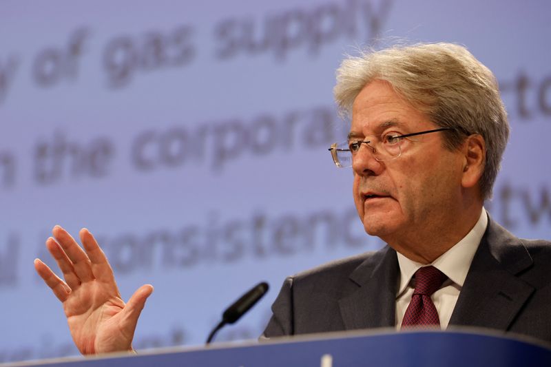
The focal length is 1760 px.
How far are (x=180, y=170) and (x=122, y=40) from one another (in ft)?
2.72

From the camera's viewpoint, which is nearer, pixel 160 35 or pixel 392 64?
pixel 392 64

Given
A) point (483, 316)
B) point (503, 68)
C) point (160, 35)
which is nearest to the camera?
point (483, 316)

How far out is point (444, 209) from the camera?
16.6 ft

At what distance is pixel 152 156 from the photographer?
8078mm

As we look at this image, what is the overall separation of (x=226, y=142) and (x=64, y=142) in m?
1.00

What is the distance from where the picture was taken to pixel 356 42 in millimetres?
7418

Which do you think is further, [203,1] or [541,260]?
[203,1]

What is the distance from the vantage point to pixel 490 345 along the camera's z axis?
3.04 meters

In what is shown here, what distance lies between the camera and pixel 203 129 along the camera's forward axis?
793 cm

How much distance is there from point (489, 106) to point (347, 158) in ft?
1.89

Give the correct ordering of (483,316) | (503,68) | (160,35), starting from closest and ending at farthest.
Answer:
(483,316) < (503,68) < (160,35)

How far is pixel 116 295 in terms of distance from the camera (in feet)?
15.8

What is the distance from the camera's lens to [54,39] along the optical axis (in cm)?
865

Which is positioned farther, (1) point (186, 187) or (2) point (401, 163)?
(1) point (186, 187)

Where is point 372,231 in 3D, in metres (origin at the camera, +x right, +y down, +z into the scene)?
(0.27, 0.13, 4.94)

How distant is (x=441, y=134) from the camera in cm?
512

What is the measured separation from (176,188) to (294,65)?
0.78m

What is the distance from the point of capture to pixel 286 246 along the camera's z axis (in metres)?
7.24

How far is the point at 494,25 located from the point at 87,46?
2340 millimetres

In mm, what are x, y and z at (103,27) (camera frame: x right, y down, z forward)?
(-837, -761, 8570)

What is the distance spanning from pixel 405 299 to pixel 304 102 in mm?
2689

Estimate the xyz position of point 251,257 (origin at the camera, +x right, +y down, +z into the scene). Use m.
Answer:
(-0.10, 0.31, 7.34)
